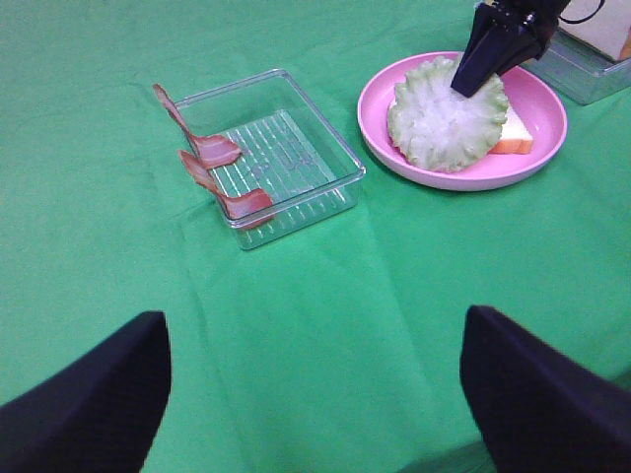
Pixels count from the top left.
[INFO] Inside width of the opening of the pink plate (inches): 7.9 inches
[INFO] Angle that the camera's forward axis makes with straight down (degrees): 38 deg
